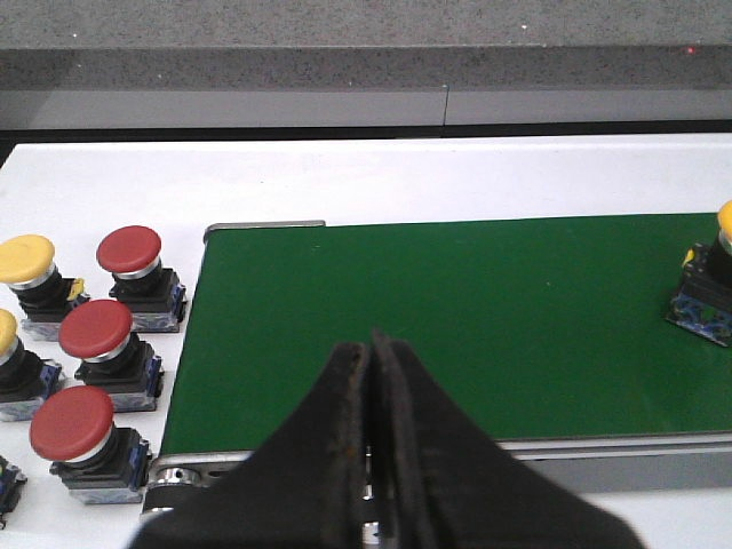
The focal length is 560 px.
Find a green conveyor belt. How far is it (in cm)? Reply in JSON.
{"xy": [532, 317], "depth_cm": 31.5}
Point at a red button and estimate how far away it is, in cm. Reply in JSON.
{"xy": [72, 422], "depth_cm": 27.0}
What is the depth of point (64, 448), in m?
0.262
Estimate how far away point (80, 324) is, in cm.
30.8
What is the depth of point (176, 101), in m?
0.518
